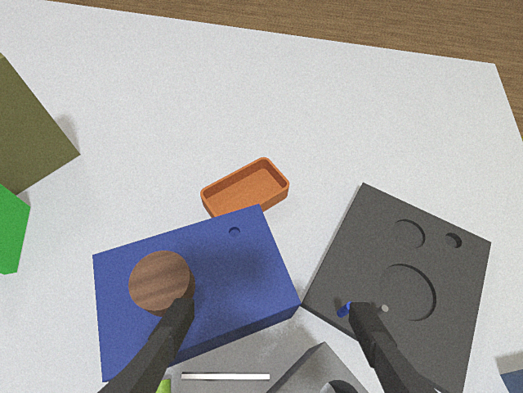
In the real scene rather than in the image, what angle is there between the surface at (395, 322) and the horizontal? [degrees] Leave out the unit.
0
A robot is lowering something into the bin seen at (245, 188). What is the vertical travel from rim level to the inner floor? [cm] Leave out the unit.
2
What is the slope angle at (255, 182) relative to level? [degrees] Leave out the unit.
0
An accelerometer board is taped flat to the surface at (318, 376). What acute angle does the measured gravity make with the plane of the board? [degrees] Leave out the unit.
90
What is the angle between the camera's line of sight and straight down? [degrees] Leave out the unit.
31
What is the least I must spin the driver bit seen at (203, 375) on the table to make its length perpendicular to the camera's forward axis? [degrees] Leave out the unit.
0
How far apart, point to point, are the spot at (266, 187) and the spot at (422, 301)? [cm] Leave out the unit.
19
